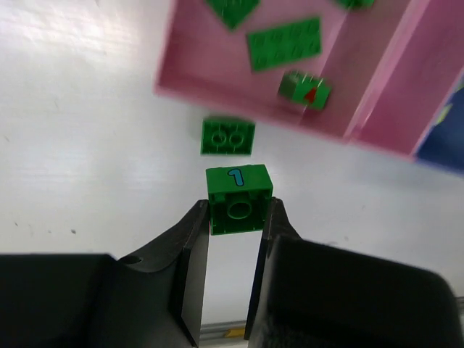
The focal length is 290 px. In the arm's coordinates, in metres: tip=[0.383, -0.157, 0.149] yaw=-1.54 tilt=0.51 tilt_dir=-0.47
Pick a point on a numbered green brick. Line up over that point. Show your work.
Numbered green brick: pixel (238, 199)
Where the gripper would land: (220, 208)
Offset right in the picture ≈ 0.007 m
Offset up in the picture ≈ 0.009 m
Picture right, in the arm's axes = (cos(yaw), sin(yaw)) = (cos(-1.54), sin(-1.54)) = (0.031, -1.000)
Picture up, in the arm's axes = (-sin(yaw), cos(yaw)) = (1.000, 0.031)
Move = offset right × picture right + offset up × picture up = 0.007 × (0.031, -1.000) + 0.009 × (1.000, 0.031) = (0.009, -0.007) m
Target = tip + move = (0.383, -0.157) + (0.009, -0.007) = (0.392, -0.164) m
Distance to move = √(0.009² + (-0.007)²) = 0.011 m
Already lined up (within 0.02 m)? 0.011 < 0.02, so yes
